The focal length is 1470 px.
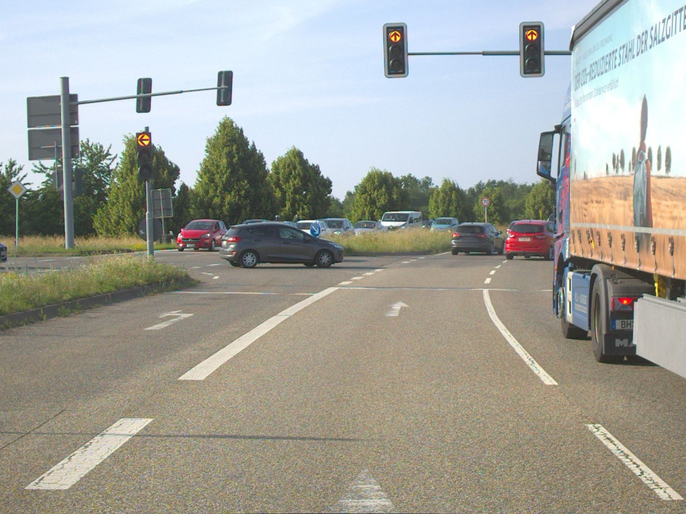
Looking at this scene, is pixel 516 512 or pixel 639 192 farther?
pixel 639 192

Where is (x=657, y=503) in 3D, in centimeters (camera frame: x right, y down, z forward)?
(174, 136, 814)

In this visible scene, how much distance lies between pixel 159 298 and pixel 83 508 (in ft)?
68.7

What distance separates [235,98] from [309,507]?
172 ft

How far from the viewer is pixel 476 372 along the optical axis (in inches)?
601

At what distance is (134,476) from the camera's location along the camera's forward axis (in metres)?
8.76

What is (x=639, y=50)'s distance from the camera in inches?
569

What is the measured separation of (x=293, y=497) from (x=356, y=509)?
0.53 meters

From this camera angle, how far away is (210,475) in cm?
890

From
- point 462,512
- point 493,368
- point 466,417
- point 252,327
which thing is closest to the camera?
point 462,512

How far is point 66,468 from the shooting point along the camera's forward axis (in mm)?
8995

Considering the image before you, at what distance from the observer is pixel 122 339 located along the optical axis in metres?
18.7

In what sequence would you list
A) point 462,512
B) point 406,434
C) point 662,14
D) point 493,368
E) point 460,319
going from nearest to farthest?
point 462,512, point 406,434, point 662,14, point 493,368, point 460,319

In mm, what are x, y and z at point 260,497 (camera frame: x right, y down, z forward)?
(-456, 1328, 8166)

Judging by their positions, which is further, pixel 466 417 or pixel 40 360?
pixel 40 360

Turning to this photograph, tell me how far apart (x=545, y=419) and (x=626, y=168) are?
164 inches

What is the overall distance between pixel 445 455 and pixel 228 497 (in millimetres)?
2090

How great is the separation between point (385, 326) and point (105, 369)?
7.40m

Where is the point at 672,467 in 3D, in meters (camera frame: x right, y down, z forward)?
(2.09, 1.33, 9.34)

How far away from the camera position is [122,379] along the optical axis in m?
14.3

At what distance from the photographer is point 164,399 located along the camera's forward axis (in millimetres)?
12636

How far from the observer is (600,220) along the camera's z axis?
16665 millimetres

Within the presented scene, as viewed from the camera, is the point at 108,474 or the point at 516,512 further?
the point at 108,474
